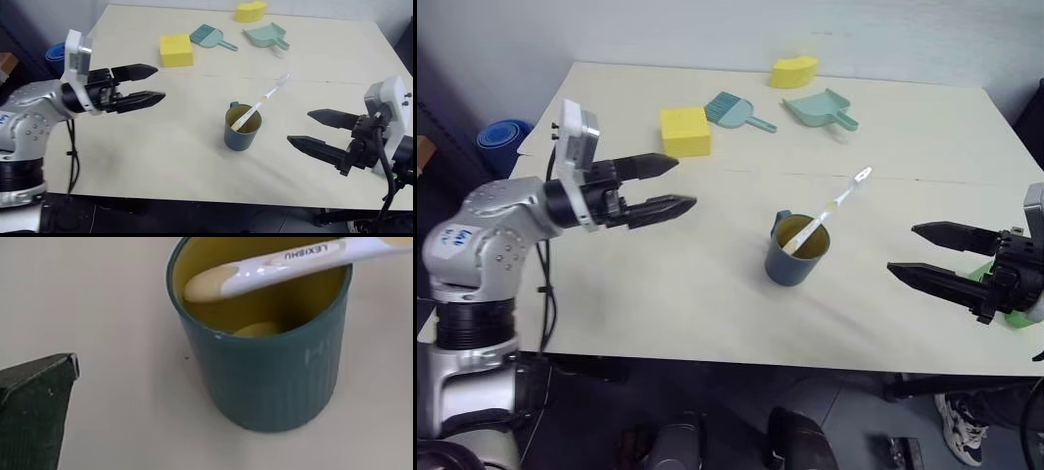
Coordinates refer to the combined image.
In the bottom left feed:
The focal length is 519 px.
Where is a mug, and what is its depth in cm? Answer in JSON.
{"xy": [266, 346], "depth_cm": 20.5}
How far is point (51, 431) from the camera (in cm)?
8.8
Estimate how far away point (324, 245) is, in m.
0.216
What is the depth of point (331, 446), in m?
0.256
